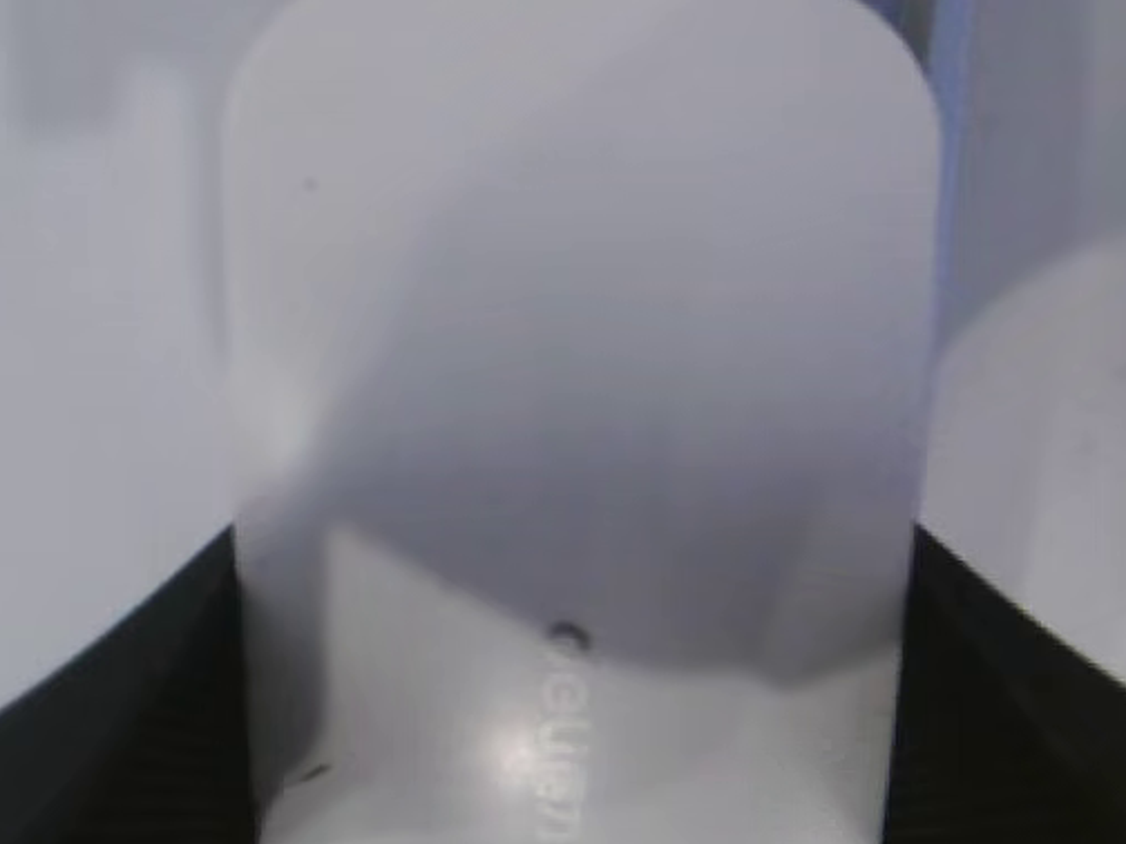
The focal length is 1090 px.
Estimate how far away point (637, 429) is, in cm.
9.5
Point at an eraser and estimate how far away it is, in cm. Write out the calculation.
Pixel: (570, 300)
Endpoints: (246, 446), (921, 446)
Span in the image = 921 - 246 = 675 px
True span ≈ 5.8 cm
Depth = focal length * true span / span in the image = 1090 * 5.8 / 675 = 9.4 cm
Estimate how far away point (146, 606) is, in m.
0.10
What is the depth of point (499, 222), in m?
0.09
